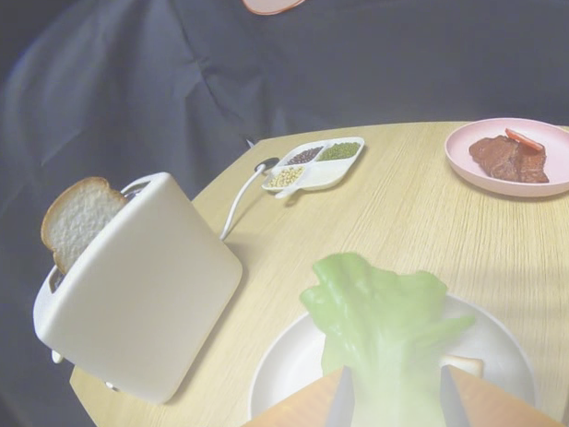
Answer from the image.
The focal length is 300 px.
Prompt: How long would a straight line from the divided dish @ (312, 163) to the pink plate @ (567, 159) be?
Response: I get 39.0 cm.

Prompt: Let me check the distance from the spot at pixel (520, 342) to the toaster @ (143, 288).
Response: Estimated: 30.8 cm.

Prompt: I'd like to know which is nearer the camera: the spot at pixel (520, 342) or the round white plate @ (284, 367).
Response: The spot at pixel (520, 342).

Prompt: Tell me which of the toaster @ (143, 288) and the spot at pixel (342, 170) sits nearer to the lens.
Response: That would be the toaster @ (143, 288).

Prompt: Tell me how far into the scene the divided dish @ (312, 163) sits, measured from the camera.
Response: About 49.7 cm.

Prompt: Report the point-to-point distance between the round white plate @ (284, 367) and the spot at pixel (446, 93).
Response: About 61.1 cm apart.

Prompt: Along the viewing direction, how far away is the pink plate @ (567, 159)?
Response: Estimated at 26.3 cm.

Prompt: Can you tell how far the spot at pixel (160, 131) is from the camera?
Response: About 91.5 cm.

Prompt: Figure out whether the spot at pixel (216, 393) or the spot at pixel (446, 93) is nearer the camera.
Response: The spot at pixel (216, 393), I think.

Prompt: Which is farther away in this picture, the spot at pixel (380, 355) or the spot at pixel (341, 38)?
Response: My answer is the spot at pixel (341, 38).

